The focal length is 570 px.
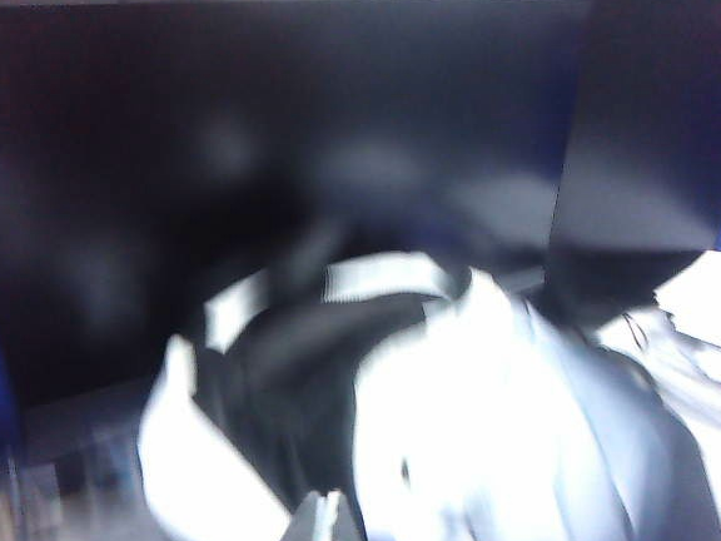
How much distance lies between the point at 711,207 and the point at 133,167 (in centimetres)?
78.8

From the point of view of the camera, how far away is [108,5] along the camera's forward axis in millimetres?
379

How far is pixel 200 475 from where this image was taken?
39.4 cm

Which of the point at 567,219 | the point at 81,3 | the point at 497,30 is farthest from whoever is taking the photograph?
the point at 567,219

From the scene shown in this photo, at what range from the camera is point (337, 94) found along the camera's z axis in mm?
486

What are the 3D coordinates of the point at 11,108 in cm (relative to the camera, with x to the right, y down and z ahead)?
(-22.6, -10.5, 37.9)

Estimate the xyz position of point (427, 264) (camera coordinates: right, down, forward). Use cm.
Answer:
(6.9, -0.6, 57.9)

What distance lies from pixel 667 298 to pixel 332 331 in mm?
545

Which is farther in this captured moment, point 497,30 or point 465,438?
point 497,30

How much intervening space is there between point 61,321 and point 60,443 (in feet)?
0.383

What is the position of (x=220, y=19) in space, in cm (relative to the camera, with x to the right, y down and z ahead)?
(-10.0, -18.0, 41.5)

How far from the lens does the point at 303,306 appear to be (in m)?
0.517

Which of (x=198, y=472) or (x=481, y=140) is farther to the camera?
(x=481, y=140)

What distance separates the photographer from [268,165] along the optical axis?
0.485m

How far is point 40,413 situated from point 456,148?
1.453ft

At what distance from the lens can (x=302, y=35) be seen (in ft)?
1.482

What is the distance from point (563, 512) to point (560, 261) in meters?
0.428

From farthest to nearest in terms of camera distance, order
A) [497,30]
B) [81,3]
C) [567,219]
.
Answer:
[567,219] → [497,30] → [81,3]

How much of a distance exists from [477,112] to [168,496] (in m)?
0.433

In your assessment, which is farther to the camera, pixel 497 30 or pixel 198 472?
pixel 497 30

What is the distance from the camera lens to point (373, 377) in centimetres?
44.9

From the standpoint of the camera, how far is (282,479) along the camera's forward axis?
0.411 metres

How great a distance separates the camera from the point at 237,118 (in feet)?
1.491
